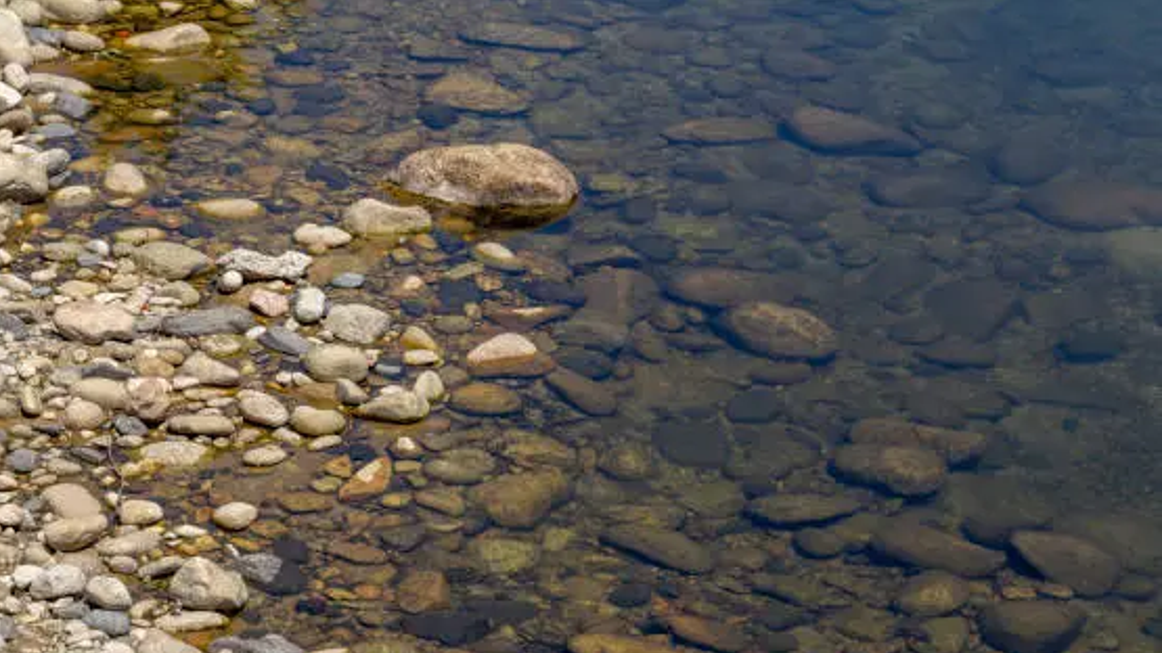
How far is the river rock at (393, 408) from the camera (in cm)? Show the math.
Edges: (359, 405), (428, 413)
Actual size: about 35.6 cm
Apparent size = sqrt((428 - 359)^2 + (413 - 405)^2) = 69 px
Focal length: about 1520 px
Depth = focal length * actual size / apparent size = 1520 * 35.6 / 69 = 784.2 cm
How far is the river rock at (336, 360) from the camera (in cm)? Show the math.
Edges: (302, 362), (370, 362)
Actual size: about 35.4 cm
Apparent size = 370 - 302 = 68 px
Depth = focal length * actual size / apparent size = 1520 * 35.4 / 68 = 791.3 cm
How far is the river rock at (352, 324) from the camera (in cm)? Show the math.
Edges: (327, 313), (386, 332)
Actual size: about 33.8 cm
Apparent size = sqrt((386 - 327)^2 + (332 - 313)^2) = 62 px
Depth = focal length * actual size / apparent size = 1520 * 33.8 / 62 = 828.6 cm
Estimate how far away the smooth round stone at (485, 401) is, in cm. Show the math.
Edges: (449, 395), (522, 402)
Actual size: about 38.5 cm
Apparent size = sqrt((522 - 449)^2 + (402 - 395)^2) = 73 px
Depth = focal length * actual size / apparent size = 1520 * 38.5 / 73 = 801.6 cm
